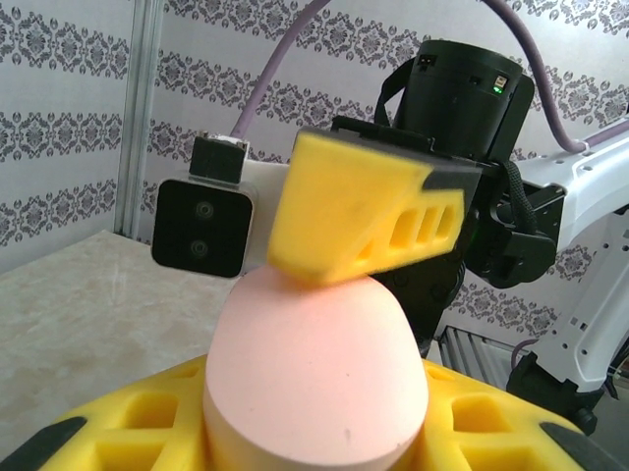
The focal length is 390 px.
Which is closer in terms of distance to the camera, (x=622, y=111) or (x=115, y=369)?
(x=115, y=369)

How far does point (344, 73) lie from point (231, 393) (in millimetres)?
714

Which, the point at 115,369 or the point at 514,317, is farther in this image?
the point at 514,317

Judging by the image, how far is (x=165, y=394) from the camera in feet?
0.236

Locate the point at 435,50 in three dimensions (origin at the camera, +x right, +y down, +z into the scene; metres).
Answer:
(0.065, -0.096, 0.196)

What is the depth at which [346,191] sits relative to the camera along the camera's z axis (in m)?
0.084

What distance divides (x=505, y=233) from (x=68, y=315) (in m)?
0.557

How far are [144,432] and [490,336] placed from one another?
844 millimetres

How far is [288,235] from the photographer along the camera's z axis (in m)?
0.081

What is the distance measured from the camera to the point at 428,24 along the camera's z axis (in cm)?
64.5

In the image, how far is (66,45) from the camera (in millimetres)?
589

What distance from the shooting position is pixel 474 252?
0.789 ft

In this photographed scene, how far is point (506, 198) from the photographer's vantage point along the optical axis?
9.32 inches

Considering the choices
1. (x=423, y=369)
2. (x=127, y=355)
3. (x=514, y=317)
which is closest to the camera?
(x=423, y=369)

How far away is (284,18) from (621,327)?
0.672 m

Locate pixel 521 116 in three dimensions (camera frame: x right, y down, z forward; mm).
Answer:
(124, -71, 222)

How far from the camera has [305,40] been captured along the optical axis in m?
0.689

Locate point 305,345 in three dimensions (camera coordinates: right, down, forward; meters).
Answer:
(0.000, 0.019, 0.069)

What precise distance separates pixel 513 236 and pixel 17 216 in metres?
0.687

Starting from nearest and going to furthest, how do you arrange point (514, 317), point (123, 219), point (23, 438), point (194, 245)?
point (194, 245), point (23, 438), point (514, 317), point (123, 219)

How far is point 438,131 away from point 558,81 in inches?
23.43

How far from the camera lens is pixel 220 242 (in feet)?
0.553

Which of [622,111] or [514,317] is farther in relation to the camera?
[514,317]
